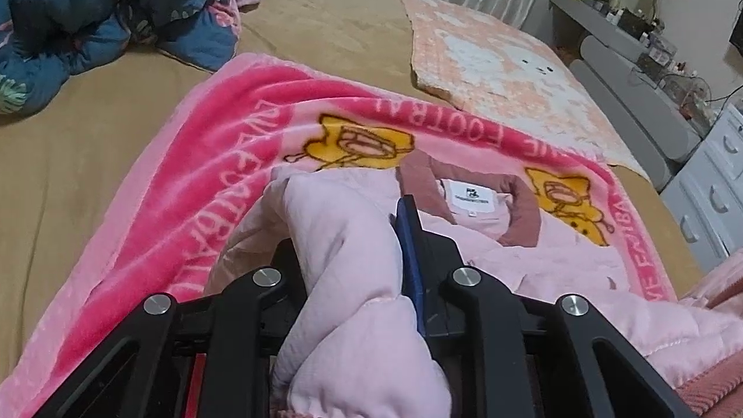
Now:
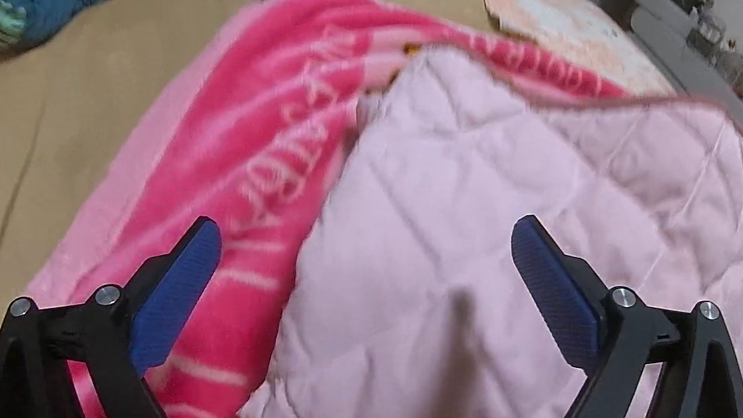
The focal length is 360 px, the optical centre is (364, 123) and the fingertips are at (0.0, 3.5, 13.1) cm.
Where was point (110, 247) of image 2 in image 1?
[110, 269]
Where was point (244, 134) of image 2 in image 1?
[194, 193]
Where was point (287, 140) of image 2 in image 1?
[222, 198]
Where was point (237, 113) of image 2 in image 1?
[189, 176]
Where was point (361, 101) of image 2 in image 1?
[275, 168]
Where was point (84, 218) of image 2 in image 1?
[90, 249]
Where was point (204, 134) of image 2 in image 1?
[167, 192]
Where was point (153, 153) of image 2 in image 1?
[134, 205]
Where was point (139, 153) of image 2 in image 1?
[124, 205]
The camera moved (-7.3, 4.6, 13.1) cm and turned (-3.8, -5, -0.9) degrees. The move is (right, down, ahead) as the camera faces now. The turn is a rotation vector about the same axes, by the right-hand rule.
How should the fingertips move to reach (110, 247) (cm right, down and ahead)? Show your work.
In image 1: (110, 269)
Lens distortion: too large to triangulate
Depth ≈ 18.9 cm
Right of the camera ≈ -17.2 cm
Down from the camera ≈ 8.5 cm
Offset = (right, down, depth) - fingertips = (-17.2, 8.5, 18.9) - (0.0, 3.5, 13.1) = (-17.2, 5.0, 5.8) cm
Would the fingertips close on that exact spot? no
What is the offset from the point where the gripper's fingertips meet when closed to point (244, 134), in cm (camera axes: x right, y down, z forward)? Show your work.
In image 1: (194, 193)
Lens distortion: too large to triangulate
Depth ≈ 29.1 cm
Right of the camera ≈ -10.0 cm
Down from the camera ≈ 1.0 cm
Offset = (right, down, depth) - fingertips = (-10.0, 1.0, 29.1) - (0.0, 3.5, 13.1) = (-10.0, -2.5, 16.0) cm
Would the fingertips close on that exact spot? no
